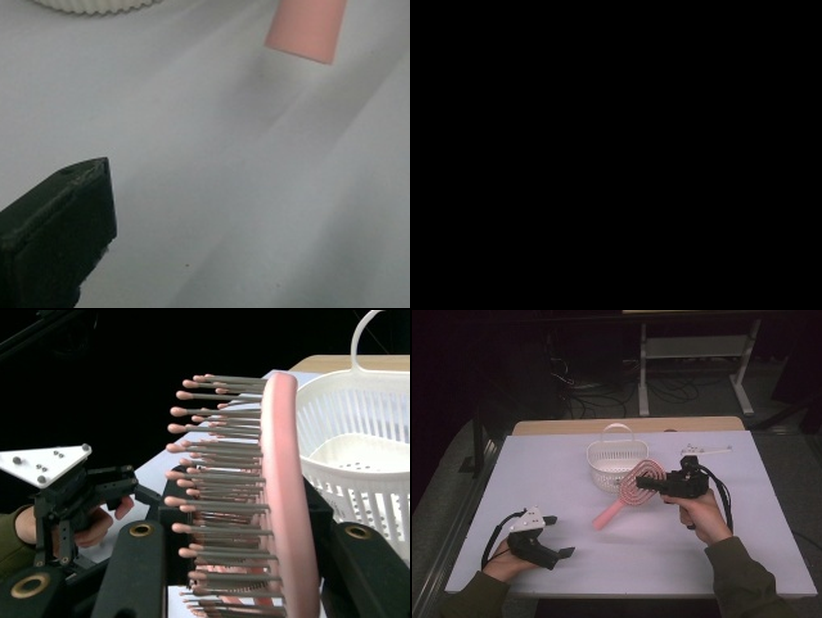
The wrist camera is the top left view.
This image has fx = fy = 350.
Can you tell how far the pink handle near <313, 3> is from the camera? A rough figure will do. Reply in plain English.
The pink handle near <313, 3> sits 0.14 meters from the camera.
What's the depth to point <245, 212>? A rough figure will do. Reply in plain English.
From where the picture was taken, point <245, 212> is about 0.15 meters away.
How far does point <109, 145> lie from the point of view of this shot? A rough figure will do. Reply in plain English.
Relative to the camera, point <109, 145> sits at a depth of 0.17 meters.
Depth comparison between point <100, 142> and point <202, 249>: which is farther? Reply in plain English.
Of the two, point <100, 142> and point <202, 249>, the farther is point <100, 142>.
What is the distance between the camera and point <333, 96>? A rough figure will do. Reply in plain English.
Measured from the camera, point <333, 96> is 0.18 meters away.
